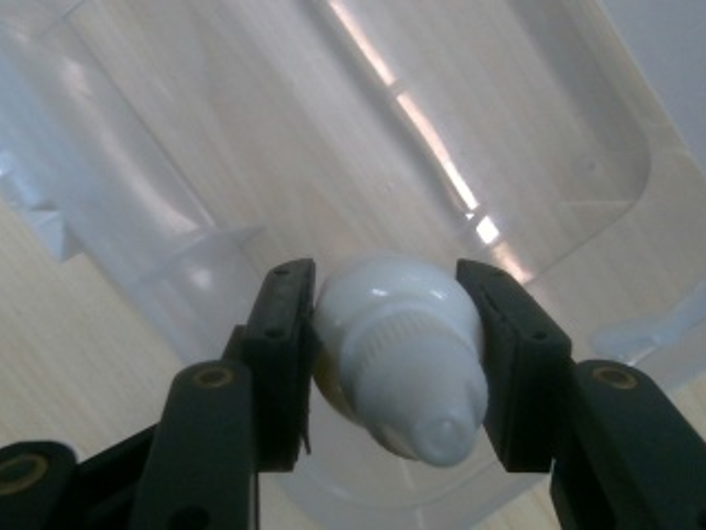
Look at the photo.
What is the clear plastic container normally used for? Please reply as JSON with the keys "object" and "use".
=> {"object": "clear plastic container", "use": "holding or storing things"}
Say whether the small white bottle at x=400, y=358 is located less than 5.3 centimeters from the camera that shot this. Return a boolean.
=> false
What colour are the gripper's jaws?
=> Black
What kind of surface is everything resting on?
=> A pale wood-grain surface
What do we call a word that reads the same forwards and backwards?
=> A word that reads the same in both directions is called a palindrome.
